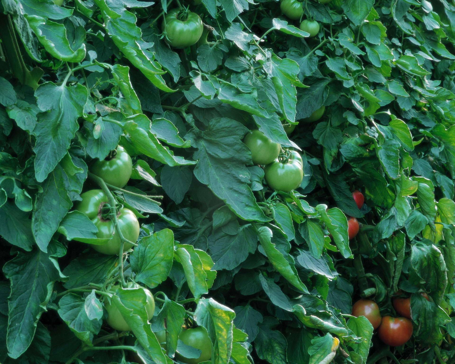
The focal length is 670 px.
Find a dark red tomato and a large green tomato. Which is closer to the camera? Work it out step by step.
Dark red tomato: at (405, 305), depth ≈ 134.4 cm
Large green tomato: at (107, 225), depth ≈ 86.3 cm
Depths: 86.3 < 134.4
Closer to the camera: large green tomato
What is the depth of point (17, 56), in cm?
88.5
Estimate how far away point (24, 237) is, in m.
0.850
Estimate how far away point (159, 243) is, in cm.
86.3
